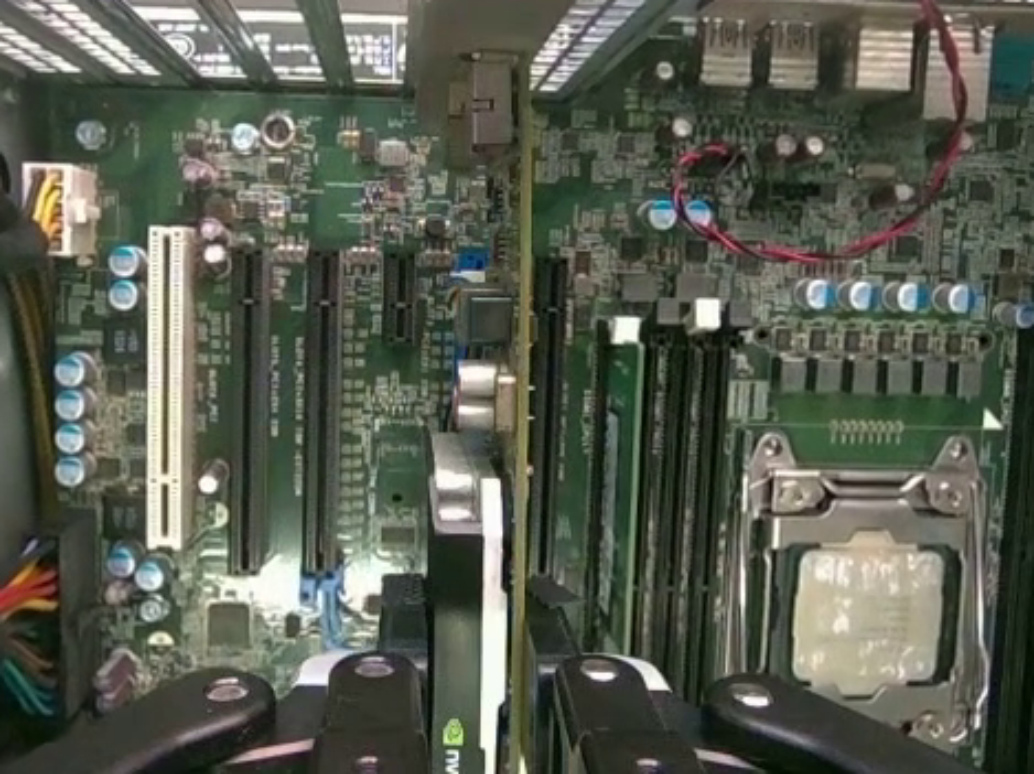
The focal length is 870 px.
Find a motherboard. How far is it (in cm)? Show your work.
Position in the image: (772, 442)
Endpoints: (61, 383), (1015, 397)
Size in the image = sqrt((1015 - 61)^2 + (397 - 383)^2) = 954 px
True size: about 27.1 cm
Depth = focal length * true size / size in the image = 870 * 27.1 / 954 = 24.7 cm
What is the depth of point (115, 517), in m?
0.238
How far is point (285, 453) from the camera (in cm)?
24.3
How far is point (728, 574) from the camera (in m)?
0.249
